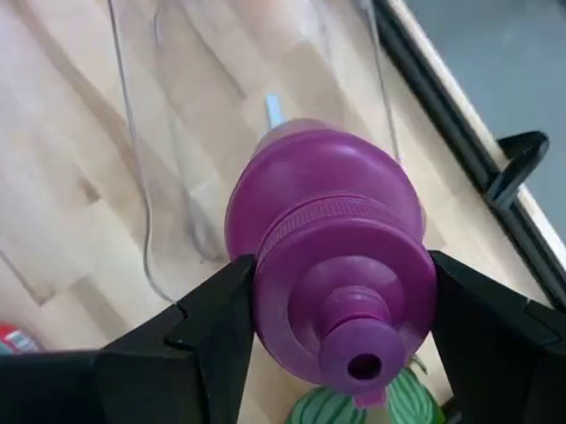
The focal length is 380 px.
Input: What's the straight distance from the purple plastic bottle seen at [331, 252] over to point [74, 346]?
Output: I'd say 31.0 centimetres.
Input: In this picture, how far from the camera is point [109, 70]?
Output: It's roughly 32.7 centimetres from the lens.
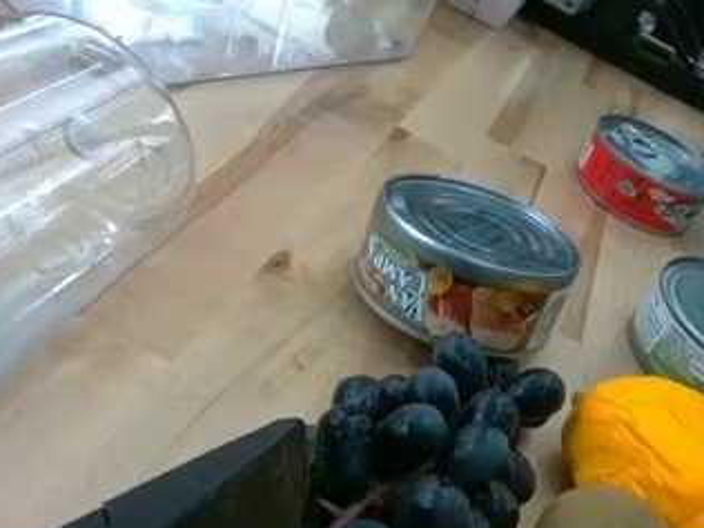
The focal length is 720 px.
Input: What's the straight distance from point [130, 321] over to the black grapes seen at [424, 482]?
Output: I'd say 11.5 centimetres.
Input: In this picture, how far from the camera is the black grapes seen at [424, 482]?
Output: It's roughly 18.0 centimetres from the lens.
